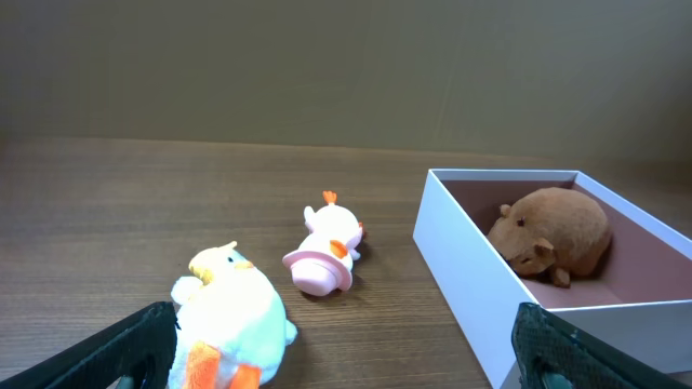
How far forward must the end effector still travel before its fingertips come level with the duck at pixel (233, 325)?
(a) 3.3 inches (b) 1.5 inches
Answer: a
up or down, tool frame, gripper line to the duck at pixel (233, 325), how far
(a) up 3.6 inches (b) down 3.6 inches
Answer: b
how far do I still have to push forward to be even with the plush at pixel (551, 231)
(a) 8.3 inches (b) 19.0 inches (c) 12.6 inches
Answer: a
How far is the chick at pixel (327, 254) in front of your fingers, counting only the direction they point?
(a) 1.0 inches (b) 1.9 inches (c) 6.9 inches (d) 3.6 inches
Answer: c
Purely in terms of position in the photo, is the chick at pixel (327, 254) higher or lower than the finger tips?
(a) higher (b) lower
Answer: a
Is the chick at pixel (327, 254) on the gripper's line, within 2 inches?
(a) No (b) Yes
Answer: a
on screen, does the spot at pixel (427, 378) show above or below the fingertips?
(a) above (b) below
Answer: b
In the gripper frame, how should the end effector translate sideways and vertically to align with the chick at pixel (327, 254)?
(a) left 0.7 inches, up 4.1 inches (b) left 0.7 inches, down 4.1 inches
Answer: b
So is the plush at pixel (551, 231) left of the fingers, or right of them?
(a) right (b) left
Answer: a
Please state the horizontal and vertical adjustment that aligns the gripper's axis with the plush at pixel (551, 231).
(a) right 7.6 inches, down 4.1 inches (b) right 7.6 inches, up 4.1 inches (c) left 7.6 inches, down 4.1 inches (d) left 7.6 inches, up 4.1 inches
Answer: a
